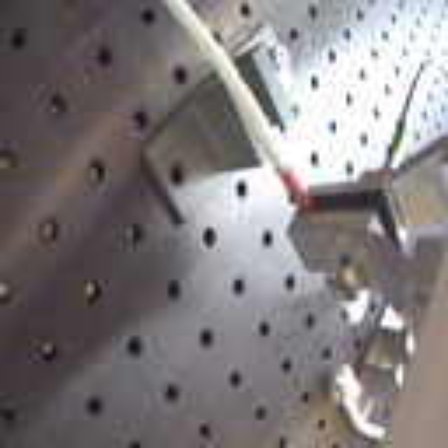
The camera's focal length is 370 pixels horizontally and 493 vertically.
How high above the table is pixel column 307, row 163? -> ~0 millimeters
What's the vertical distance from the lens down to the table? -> ~137 millimeters
